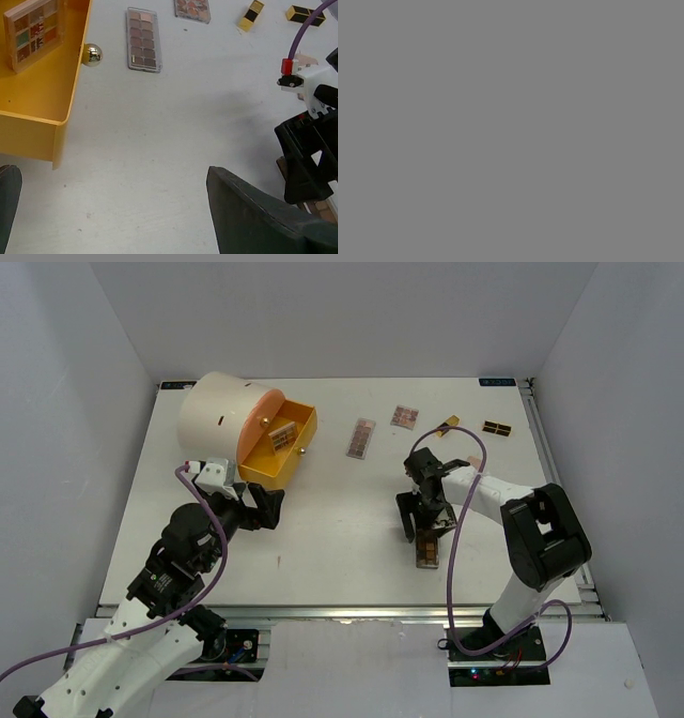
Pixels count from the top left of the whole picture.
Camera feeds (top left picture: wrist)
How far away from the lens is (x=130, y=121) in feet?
1.557

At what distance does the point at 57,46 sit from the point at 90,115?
11.5 centimetres

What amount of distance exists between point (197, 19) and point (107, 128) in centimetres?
30.0

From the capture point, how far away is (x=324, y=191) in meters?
0.422

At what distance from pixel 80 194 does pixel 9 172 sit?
27.5cm

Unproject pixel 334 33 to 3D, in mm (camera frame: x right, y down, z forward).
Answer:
(342, -195, 767)

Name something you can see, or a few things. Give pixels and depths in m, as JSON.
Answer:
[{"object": "yellow drawer", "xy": [26, 88], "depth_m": 0.332}]

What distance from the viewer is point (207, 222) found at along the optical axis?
1.431ft

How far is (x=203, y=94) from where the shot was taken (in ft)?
1.798

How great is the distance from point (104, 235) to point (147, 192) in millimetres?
77

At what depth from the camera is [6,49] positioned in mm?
315

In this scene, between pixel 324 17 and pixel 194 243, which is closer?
pixel 194 243

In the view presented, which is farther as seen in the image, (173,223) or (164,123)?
(164,123)

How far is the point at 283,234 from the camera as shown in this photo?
0.269 ft

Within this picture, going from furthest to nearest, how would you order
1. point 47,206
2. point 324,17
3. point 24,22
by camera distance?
point 324,17
point 47,206
point 24,22

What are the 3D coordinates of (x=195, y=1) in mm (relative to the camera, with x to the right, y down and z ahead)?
(48, -236, 661)

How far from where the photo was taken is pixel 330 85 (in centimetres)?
43.2

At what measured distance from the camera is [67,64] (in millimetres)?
364
